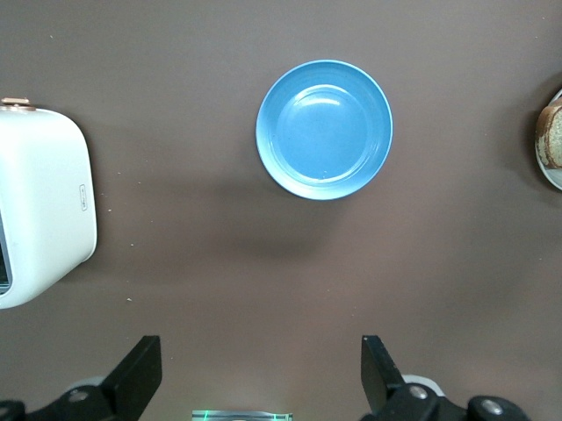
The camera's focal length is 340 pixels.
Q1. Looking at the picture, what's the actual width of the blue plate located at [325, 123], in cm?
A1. Probably around 19.7 cm.

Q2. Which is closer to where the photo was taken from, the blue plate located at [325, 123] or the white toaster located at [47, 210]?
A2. Closer: the white toaster

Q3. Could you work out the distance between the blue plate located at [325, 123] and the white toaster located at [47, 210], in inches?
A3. I get 15.0 in.

